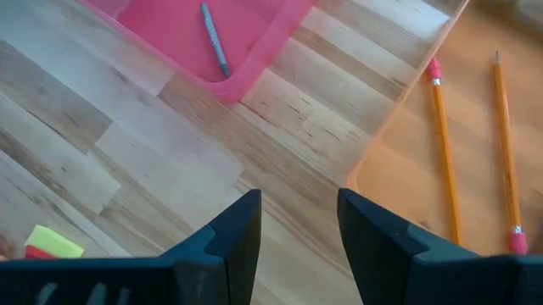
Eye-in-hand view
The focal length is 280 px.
> Aligning with the crayon at (214, 38). Lateral correction? Vertical correction, in mm? Reply in plain English.
Move 77 millimeters left and 68 millimeters up to align with the crayon at (214, 38).
> How far is the crayon at (214, 38) in front of your fingers, counting only the direction they point, in mm? Reply in plain English.
Around 211 millimeters to go.
